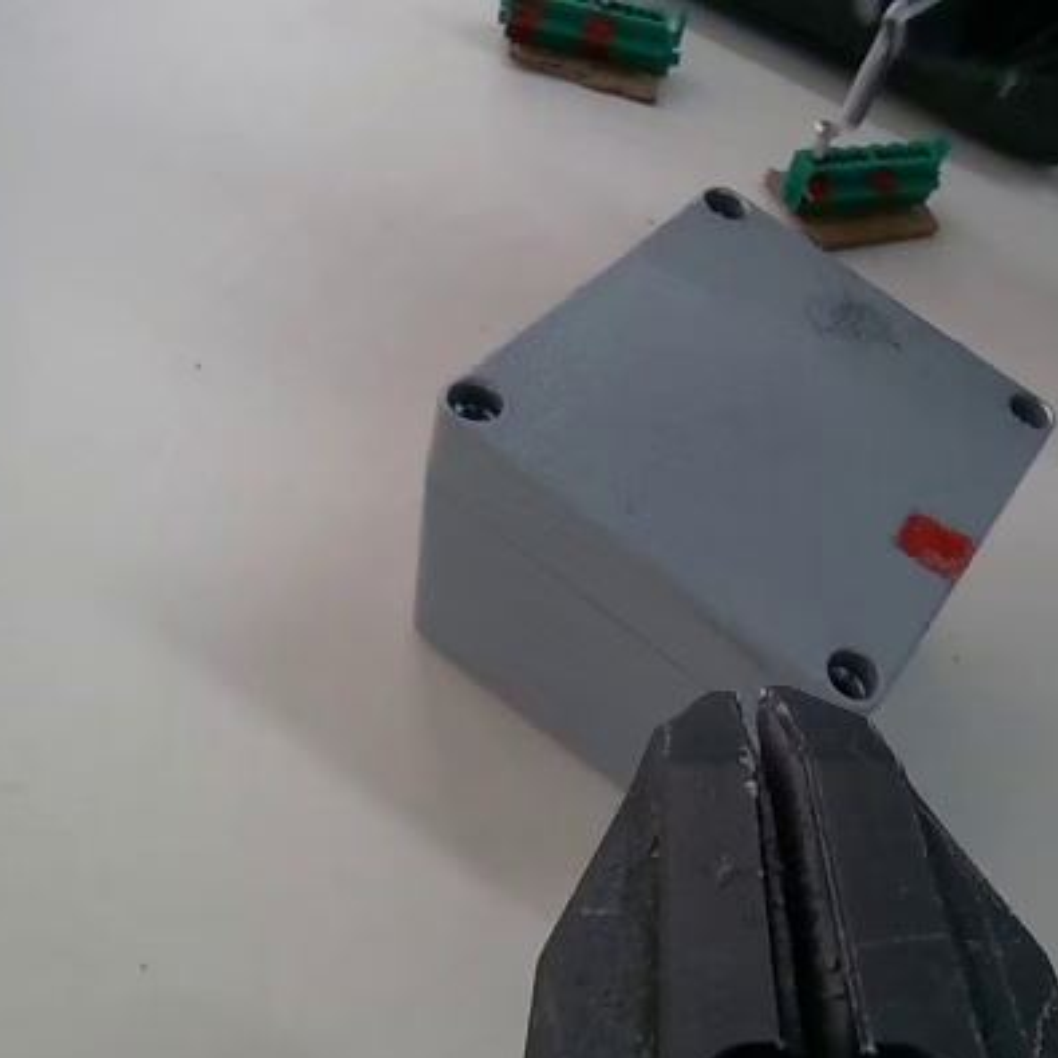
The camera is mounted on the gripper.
Input: In this image, is the lid narrower than 20 cm?
Output: Yes
Input: I'd like the distance from the camera to the lid. Round it.
Output: The camera is 16 cm from the lid.
